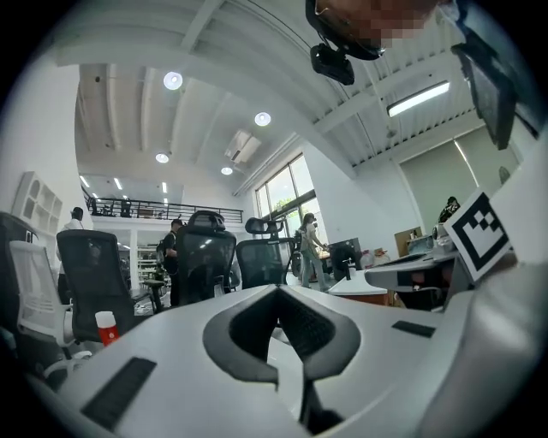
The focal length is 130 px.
nearer the camera? point x=328, y=263 or point x=288, y=186 point x=328, y=263
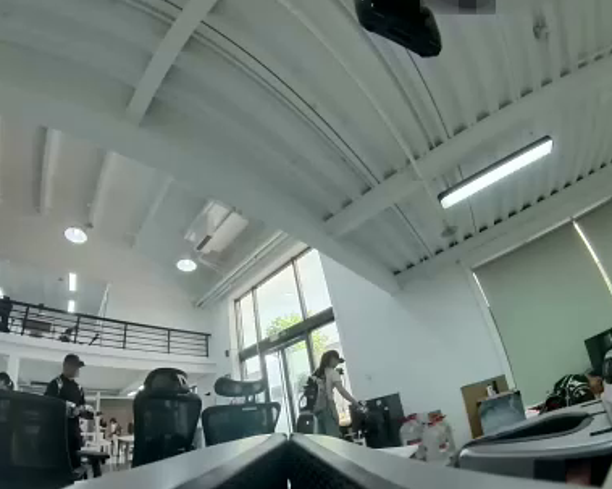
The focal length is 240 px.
nearer the camera? point x=352, y=276 or point x=144, y=309 point x=352, y=276
